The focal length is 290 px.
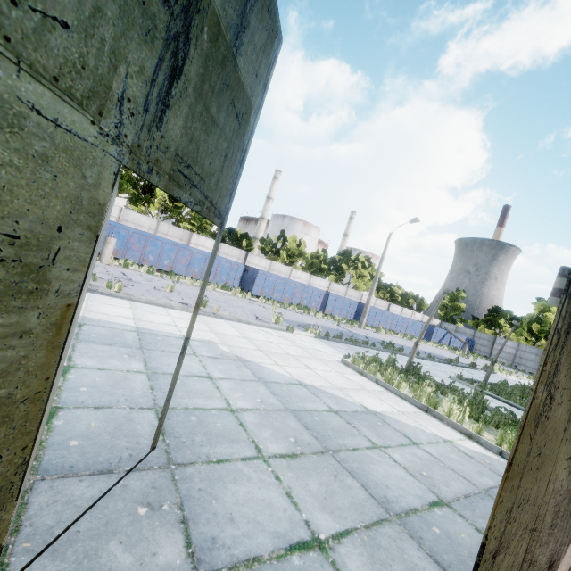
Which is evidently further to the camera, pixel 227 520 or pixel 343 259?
pixel 343 259

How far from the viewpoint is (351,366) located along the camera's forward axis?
346 inches

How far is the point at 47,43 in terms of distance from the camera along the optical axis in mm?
861

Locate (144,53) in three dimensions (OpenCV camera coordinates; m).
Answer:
(-0.59, -0.98, 1.20)

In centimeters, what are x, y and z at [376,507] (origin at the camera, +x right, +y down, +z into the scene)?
(94, 227, 293)

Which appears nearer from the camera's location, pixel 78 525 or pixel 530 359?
pixel 78 525

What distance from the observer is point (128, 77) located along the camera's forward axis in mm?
1159

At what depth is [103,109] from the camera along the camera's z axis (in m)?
1.10

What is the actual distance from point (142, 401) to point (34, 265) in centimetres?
300

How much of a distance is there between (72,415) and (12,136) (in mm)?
2980

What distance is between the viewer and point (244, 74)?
208cm

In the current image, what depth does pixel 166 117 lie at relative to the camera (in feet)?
4.72

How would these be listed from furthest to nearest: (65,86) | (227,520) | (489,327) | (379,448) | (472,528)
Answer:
(489,327), (379,448), (472,528), (227,520), (65,86)

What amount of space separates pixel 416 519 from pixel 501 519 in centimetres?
202

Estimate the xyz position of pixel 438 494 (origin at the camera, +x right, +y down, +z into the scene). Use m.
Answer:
(1.87, 2.56, 3.50)

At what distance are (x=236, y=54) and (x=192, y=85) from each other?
0.58 meters

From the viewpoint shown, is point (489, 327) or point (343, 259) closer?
point (343, 259)

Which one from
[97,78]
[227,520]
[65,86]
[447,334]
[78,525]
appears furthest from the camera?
[447,334]

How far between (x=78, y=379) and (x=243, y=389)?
2294mm

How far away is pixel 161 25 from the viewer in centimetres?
124

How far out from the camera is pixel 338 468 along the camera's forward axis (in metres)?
3.38

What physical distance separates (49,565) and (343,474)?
269 centimetres

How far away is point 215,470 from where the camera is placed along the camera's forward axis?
2.73 meters
